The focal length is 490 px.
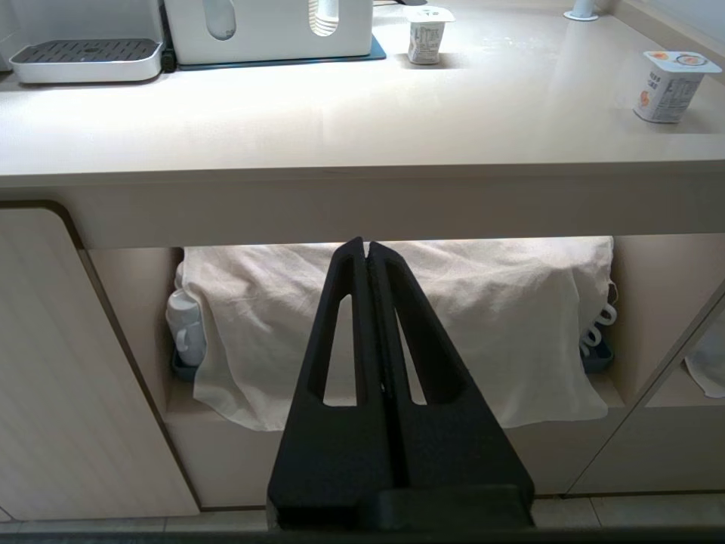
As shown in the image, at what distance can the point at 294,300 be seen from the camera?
80.8 centimetres

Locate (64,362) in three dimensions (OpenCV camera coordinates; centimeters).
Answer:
(-41.6, 12.6, 64.8)

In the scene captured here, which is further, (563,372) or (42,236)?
(563,372)

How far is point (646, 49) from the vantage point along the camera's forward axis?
0.778 meters

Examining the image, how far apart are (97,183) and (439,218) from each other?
35.9cm

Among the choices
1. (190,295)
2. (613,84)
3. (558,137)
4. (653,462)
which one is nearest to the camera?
(558,137)

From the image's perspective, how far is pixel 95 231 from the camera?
52.0cm

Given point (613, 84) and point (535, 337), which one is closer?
point (613, 84)

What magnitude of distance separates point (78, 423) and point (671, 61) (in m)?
0.952

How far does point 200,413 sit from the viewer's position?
0.826 m

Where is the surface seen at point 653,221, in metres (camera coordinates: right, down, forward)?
(0.329, -0.058, 0.583)

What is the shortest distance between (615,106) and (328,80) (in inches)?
14.02

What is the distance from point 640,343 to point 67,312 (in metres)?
0.873

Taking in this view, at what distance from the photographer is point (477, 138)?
1.790ft

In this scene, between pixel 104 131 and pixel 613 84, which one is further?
pixel 613 84

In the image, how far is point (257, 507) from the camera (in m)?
1.080

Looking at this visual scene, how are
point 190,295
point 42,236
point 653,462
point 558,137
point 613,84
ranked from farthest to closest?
point 653,462
point 190,295
point 613,84
point 558,137
point 42,236

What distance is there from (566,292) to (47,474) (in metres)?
0.987

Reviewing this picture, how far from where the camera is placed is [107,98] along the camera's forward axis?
1.952 ft

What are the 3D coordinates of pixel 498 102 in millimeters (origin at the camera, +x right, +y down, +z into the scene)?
(165, -208, 617)

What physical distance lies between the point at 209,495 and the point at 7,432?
42.4 cm

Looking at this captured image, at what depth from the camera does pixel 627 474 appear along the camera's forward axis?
1092 millimetres

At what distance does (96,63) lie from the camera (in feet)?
2.001
